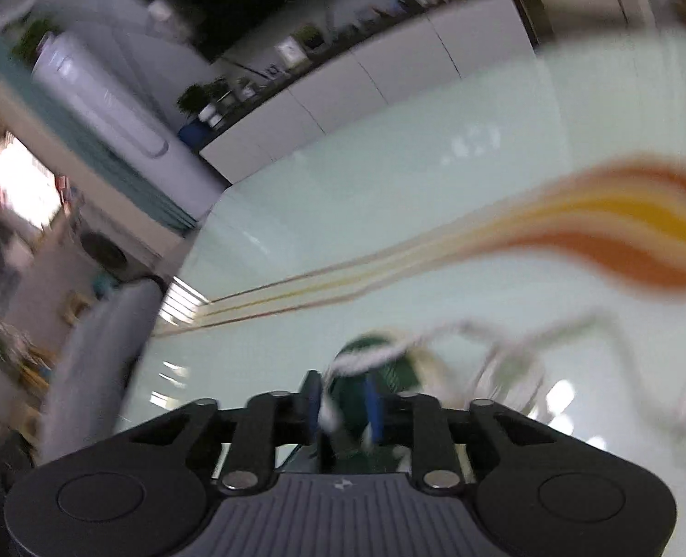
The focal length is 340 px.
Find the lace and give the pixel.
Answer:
(362, 359)

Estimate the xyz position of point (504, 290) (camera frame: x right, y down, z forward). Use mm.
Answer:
(167, 11, 332)

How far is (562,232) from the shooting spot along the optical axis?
0.328 metres

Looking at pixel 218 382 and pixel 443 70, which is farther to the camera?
pixel 443 70

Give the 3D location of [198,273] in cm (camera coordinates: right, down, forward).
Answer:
(-33.1, -1.4, 75.2)

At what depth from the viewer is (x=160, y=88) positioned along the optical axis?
193.7 cm

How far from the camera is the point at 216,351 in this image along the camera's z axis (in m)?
0.547

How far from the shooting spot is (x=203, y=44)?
1.639 metres

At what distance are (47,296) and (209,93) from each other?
2.490 meters

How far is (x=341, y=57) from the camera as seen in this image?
1520 millimetres

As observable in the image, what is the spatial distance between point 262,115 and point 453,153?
5.359 feet

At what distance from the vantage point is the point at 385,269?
0.444m

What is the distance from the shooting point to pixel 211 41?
1.628 m

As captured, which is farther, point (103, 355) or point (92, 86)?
point (92, 86)

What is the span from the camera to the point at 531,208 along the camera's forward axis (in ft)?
1.215

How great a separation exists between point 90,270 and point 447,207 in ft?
12.309

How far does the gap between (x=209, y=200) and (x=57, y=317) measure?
2070 millimetres
